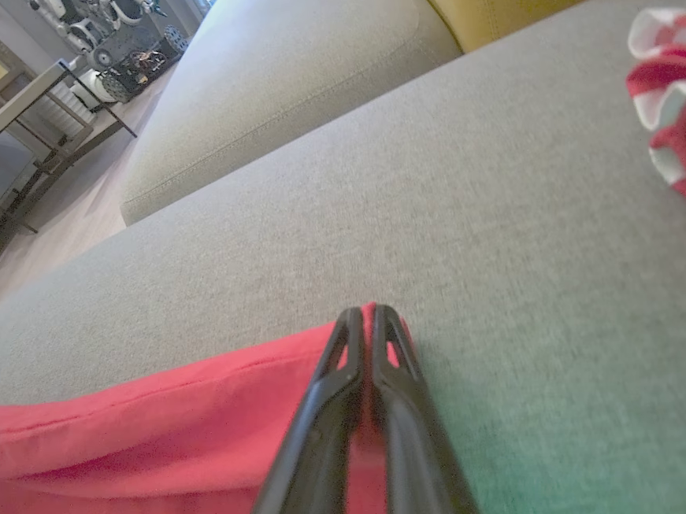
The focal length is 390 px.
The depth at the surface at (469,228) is 18.5 centimeters.
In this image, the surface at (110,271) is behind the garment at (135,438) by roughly 20.3 centimeters.
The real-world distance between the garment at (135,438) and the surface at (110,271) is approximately 24.6 centimeters.
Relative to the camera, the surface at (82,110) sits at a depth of 312.4 centimeters.
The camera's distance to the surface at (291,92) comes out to 53.1 centimeters.
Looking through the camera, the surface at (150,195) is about 60.4 centimeters away.
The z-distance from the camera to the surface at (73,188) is 224.1 centimeters.
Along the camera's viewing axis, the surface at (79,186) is 217.9 centimeters out.
